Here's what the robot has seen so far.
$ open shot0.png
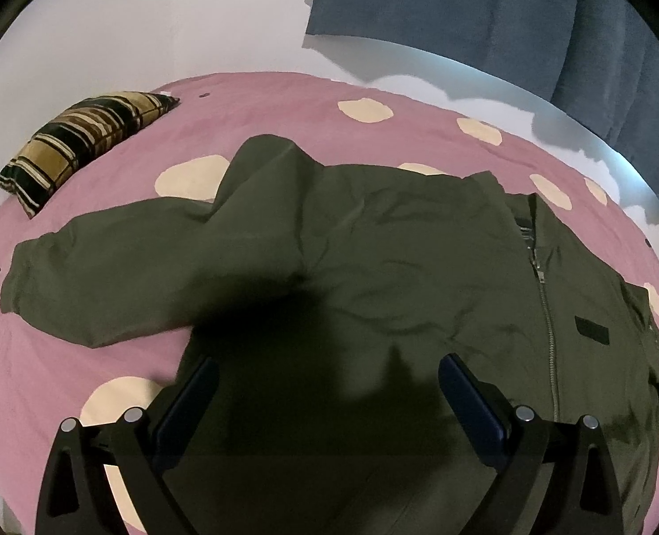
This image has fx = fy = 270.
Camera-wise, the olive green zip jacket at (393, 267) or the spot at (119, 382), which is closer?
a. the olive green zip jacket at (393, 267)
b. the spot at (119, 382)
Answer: b.
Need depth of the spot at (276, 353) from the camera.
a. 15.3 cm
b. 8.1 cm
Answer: a.
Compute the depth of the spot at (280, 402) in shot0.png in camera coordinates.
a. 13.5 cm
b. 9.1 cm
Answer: a.
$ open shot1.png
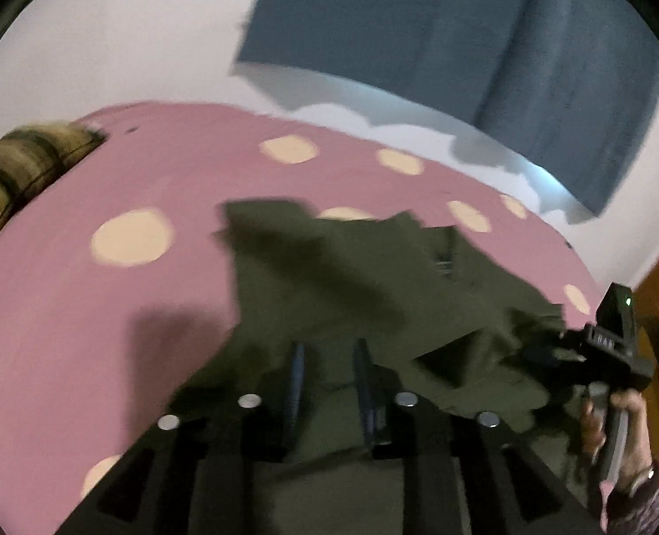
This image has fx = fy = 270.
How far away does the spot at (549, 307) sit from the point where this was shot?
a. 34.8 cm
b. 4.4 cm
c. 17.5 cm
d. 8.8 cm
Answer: a.
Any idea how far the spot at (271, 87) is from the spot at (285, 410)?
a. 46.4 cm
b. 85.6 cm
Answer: b.
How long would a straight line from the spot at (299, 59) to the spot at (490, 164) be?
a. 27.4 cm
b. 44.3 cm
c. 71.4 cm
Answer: c.
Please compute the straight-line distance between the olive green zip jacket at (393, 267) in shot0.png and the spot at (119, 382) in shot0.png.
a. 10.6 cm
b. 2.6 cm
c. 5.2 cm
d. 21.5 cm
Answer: d.
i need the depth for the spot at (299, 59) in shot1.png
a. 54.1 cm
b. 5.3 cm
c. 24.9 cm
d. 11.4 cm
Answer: a.
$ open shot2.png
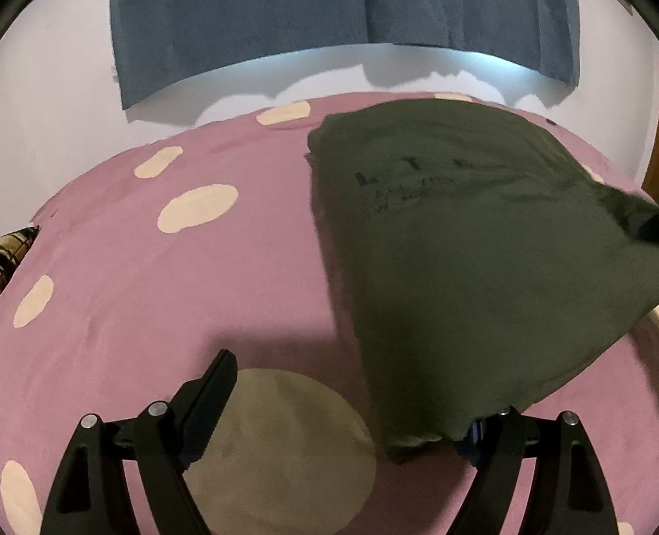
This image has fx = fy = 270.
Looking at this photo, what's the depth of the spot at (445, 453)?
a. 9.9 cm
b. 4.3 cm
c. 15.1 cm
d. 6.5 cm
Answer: a.
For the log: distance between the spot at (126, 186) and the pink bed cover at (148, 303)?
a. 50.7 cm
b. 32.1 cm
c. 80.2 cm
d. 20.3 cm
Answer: b.
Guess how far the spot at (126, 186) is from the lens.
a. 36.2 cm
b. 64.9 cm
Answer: a.
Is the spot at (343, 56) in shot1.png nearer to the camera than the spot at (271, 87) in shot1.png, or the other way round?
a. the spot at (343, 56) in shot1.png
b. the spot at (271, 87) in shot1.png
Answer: a.
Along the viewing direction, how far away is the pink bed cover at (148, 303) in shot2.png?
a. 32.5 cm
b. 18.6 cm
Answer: b.
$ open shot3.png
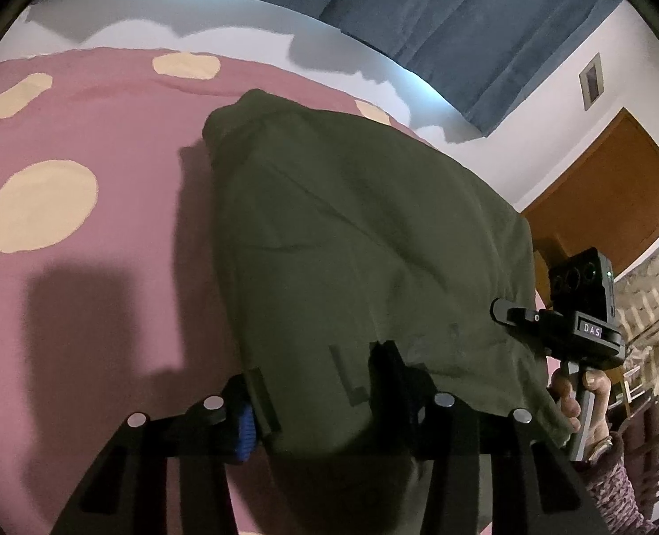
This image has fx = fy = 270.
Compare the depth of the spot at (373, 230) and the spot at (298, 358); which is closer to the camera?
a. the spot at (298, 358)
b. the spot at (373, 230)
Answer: a.
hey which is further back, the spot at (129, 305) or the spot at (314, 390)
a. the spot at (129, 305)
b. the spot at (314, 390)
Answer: a.
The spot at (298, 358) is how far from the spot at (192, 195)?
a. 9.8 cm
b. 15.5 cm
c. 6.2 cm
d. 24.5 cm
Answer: b.
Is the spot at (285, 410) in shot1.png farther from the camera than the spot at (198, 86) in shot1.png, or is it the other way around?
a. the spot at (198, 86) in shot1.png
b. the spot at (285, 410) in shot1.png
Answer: a.
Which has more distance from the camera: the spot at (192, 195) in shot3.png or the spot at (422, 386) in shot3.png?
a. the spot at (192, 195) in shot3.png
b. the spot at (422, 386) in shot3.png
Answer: a.
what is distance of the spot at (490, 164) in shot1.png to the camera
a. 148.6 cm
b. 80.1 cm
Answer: b.
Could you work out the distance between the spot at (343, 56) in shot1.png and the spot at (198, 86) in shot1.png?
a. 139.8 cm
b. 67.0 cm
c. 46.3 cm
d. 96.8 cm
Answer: c.
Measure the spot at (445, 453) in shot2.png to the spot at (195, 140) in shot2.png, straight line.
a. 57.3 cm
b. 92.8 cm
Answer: a.
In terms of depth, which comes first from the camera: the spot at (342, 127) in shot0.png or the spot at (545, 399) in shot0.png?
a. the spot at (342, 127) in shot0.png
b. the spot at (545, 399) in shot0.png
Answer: b.
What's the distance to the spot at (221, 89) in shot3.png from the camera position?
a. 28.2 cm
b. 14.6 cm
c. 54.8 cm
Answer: a.
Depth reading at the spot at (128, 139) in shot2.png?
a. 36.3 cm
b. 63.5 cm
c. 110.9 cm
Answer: b.
